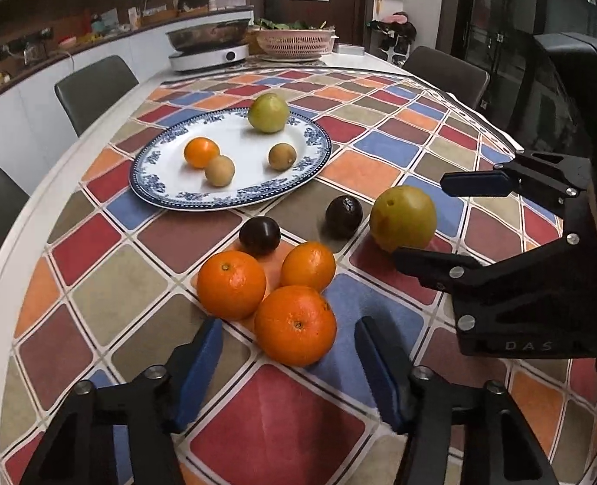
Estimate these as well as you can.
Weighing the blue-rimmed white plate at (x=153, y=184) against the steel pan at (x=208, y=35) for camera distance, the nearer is the blue-rimmed white plate.
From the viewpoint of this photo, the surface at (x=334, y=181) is 241 mm away.
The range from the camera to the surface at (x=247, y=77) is 518 mm.
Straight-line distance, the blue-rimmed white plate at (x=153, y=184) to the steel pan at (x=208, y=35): 606 mm.
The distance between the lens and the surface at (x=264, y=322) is 120 mm.
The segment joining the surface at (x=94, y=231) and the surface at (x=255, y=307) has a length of 182 mm.
